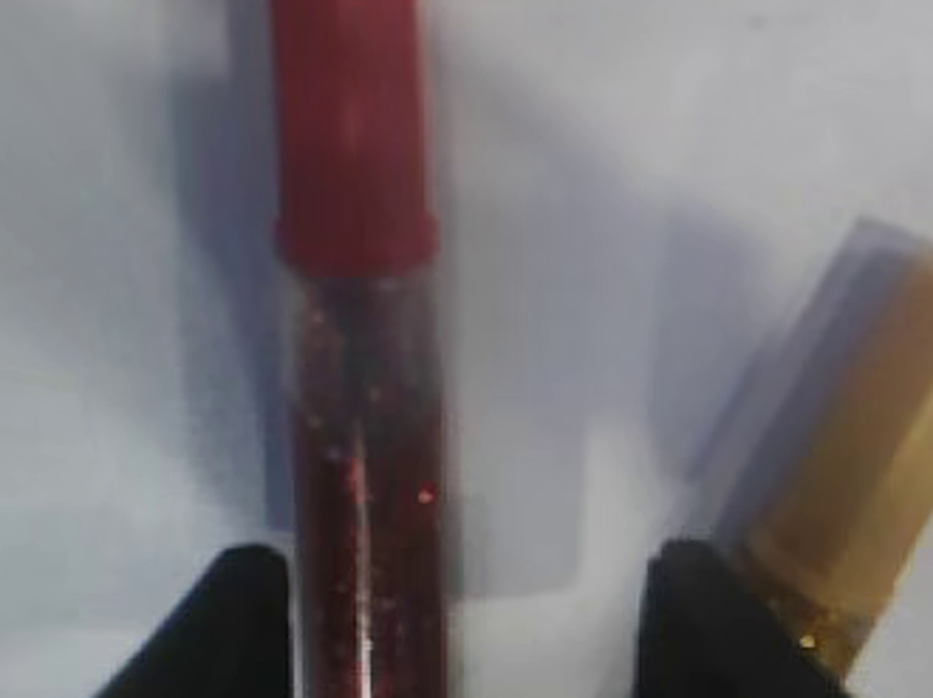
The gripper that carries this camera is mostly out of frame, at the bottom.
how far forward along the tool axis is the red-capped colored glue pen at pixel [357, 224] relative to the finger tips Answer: 0.8 centimetres
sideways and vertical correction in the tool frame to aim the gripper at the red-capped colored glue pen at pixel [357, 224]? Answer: left 1.0 centimetres / up 3.9 centimetres
